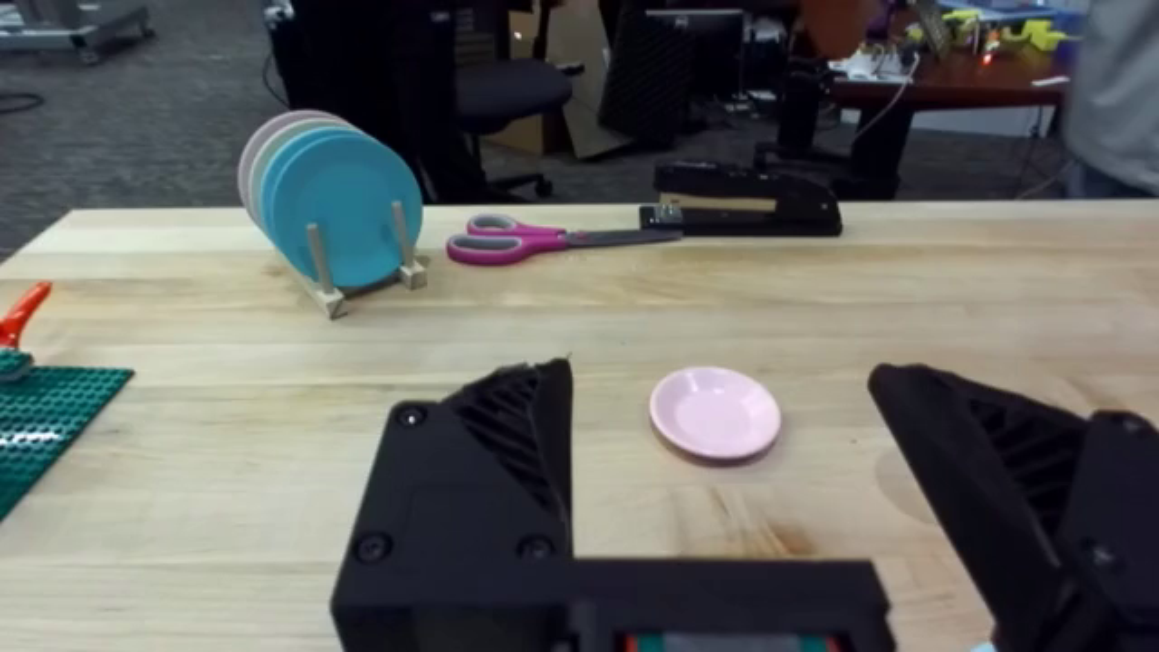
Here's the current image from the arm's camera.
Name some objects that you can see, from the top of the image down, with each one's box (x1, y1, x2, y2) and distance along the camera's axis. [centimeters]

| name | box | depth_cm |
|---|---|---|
| black office chair | [456, 0, 572, 197] | 199.6 |
| computer monitor | [647, 9, 744, 100] | 321.6 |
| cardboard box | [484, 11, 570, 156] | 292.6 |
| wooden desk | [831, 49, 1068, 112] | 132.4 |
| small pink plate | [237, 110, 335, 210] | 50.3 |
| blue plate | [254, 125, 351, 234] | 46.9 |
| blue plate | [264, 132, 422, 286] | 49.0 |
| black stapler | [639, 161, 842, 237] | 58.7 |
| wooden desk | [0, 201, 1159, 652] | 36.2 |
| pink scissors | [445, 214, 683, 266] | 57.6 |
| small pink plate | [650, 368, 782, 462] | 41.2 |
| green pegboard | [0, 368, 132, 520] | 41.7 |

